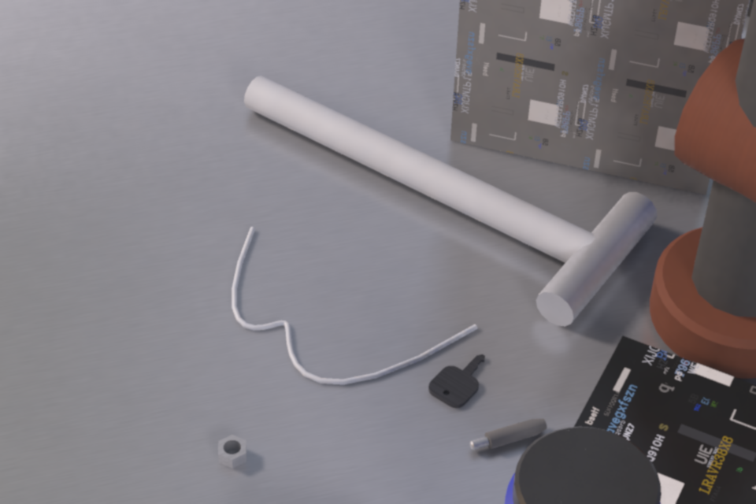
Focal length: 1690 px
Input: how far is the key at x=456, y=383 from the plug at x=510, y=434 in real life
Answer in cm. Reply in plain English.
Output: The distance is about 5.2 cm.
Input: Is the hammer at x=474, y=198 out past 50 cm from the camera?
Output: Yes.
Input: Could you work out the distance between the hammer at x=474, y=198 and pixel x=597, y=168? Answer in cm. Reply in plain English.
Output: Around 10.2 cm, point to point.
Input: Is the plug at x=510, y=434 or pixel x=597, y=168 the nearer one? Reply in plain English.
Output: The plug at x=510, y=434 is closer.
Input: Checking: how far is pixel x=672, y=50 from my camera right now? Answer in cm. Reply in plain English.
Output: I'd say 106.6 cm.
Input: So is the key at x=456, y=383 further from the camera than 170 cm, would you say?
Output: No.
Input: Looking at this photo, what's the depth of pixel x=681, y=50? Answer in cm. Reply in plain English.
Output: I'd estimate 106.4 cm.
